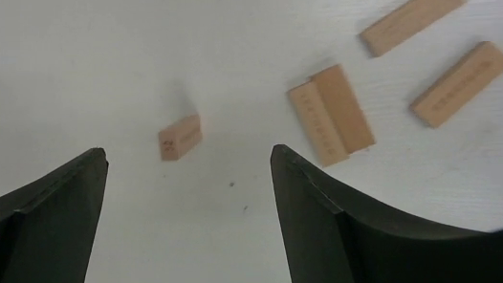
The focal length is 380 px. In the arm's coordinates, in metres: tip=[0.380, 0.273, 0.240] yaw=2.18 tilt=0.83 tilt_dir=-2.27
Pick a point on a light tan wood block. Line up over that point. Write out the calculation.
Light tan wood block: pixel (481, 66)
Spot straight below the gripper: (259, 106)
Offset right in the image ≈ 0.173 m
Offset up in the image ≈ 0.033 m
Image right, in the arm's axes = (cos(yaw), sin(yaw)) = (cos(2.18), sin(2.18)) = (-0.572, 0.820)
Image up, in the arm's axes = (-sin(yaw), cos(yaw)) = (-0.820, -0.572)
Move = offset right · image right + offset up · image up = 0.173 · (-0.572, 0.820) + 0.033 · (-0.820, -0.572) = (-0.126, 0.123) m
Target = tip + move = (0.380, 0.273) + (-0.126, 0.123) = (0.254, 0.396) m
Length of the move = √((-0.126)² + 0.123²) = 0.176 m
Lined up before moving (within 0.02 m)? 0.176 ≥ 0.02, so no
